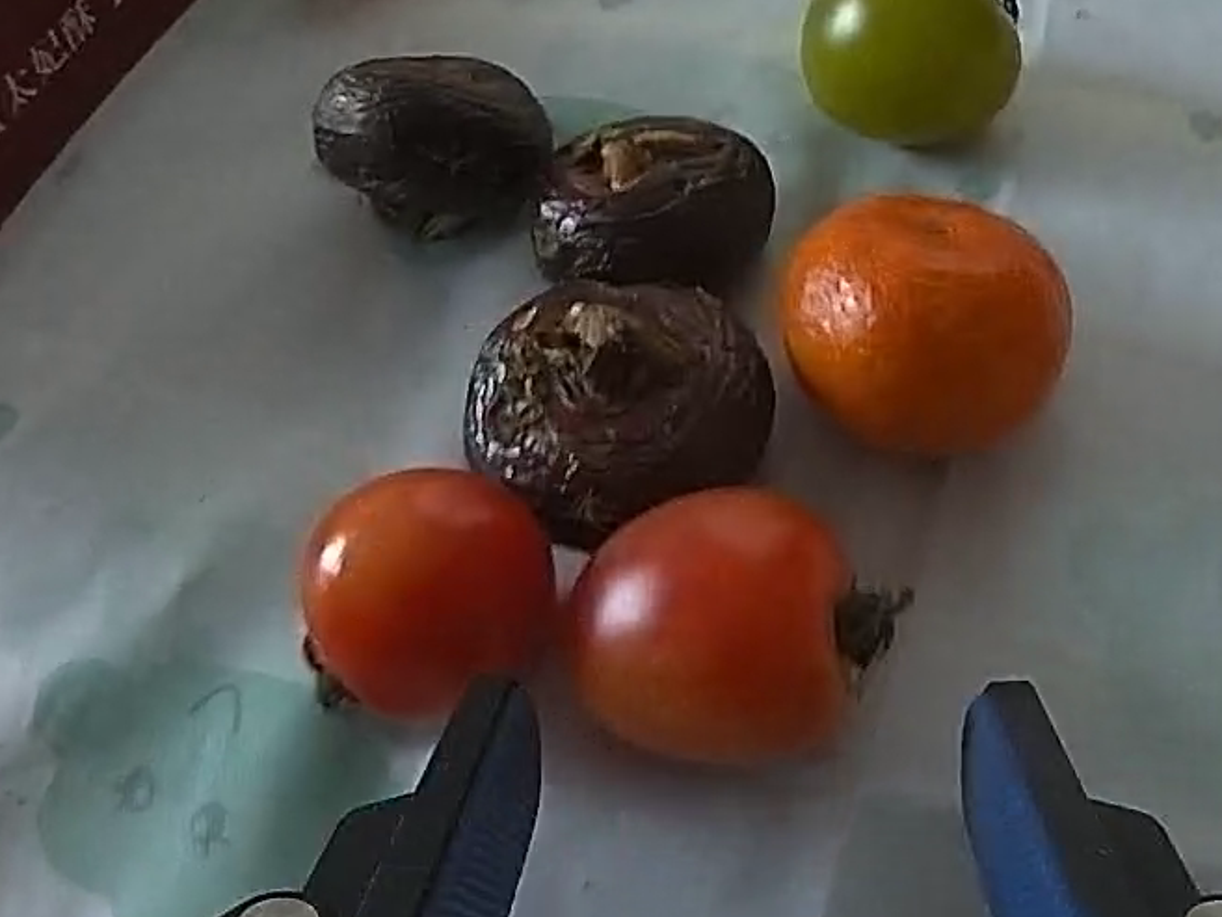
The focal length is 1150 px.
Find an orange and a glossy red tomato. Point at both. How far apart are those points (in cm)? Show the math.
Orange: at (919, 311), depth ≈ 13.9 cm
Glossy red tomato: at (434, 562), depth ≈ 12.7 cm
Difference in the image plane ≈ 6.4 cm
Depth difference = 13.9 - 12.7 = 1.2 cm
Straight-line distance = √(difference in the image plane² + depth difference²) = √(6.4² + 1.2²) = 6.5 cm
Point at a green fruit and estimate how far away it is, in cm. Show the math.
Pixel: (908, 34)
Edge pixels: (800, 40), (1020, 40)
Span in pixels = 1020 - 800 = 220 px
True span ≈ 3.7 cm
Depth = focal length · true span / span in pixels = 1150 · 3.7 / 220 = 19.3 cm
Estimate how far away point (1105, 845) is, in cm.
8.8
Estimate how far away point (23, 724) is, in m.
0.143
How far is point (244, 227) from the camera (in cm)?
20.1
